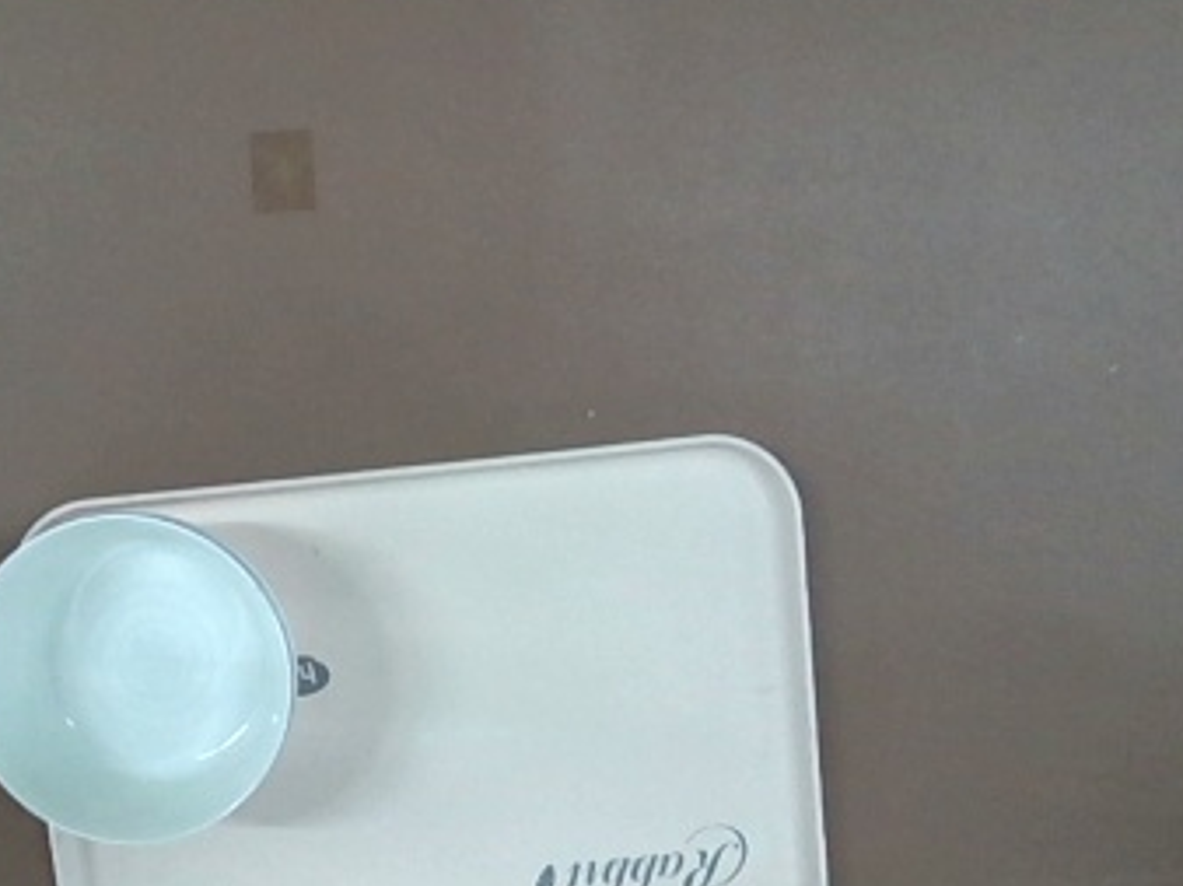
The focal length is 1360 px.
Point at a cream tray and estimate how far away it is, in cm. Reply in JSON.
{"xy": [561, 740], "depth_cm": 53.9}
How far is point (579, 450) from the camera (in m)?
0.523
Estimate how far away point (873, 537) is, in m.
0.528
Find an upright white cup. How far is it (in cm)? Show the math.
Position in the image: (134, 670)
Edge pixels: (126, 516), (126, 842)
Size in pixels = 842 − 516 = 326 px
Real size ≈ 11.9 cm
Distance = focal length × real size ÷ size in pixels = 1360 × 11.9 ÷ 326 = 49.6 cm
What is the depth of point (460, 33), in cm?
50.4
